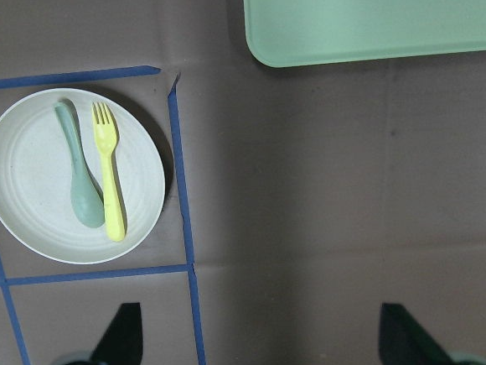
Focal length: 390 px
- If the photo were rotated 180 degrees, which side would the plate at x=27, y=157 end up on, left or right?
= right
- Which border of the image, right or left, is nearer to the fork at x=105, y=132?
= left
